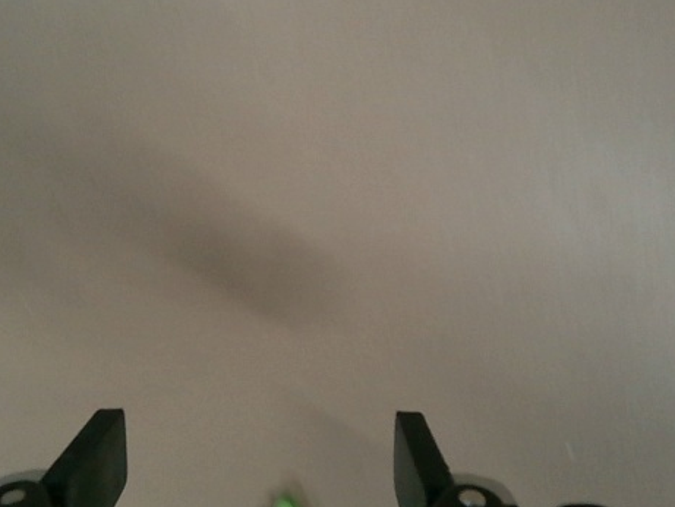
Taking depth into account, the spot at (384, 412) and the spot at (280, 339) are 5.5 centimetres apart.
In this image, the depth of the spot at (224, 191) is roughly 22.2 centimetres.
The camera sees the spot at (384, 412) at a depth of 24.7 centimetres.
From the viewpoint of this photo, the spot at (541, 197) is 22.2 centimetres away.
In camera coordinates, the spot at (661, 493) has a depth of 25.6 centimetres.
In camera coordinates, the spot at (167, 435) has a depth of 25.1 centimetres.
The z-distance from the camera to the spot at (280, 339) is 23.8 centimetres.
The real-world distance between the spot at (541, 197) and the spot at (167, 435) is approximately 18.7 centimetres.
